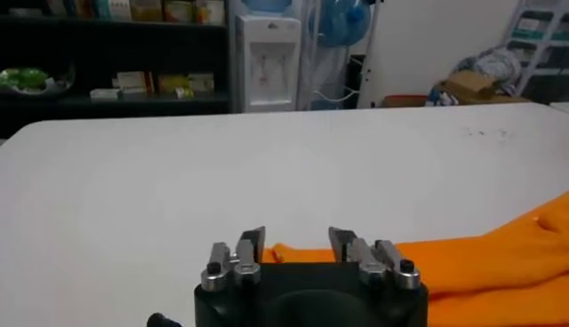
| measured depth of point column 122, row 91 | 1598 millimetres |
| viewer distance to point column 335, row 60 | 2001 millimetres |
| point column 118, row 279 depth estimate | 265 millimetres |
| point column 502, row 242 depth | 330 millimetres |
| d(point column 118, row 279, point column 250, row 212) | 149 millimetres |
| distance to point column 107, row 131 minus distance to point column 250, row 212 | 154 millimetres |
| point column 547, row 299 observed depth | 271 millimetres |
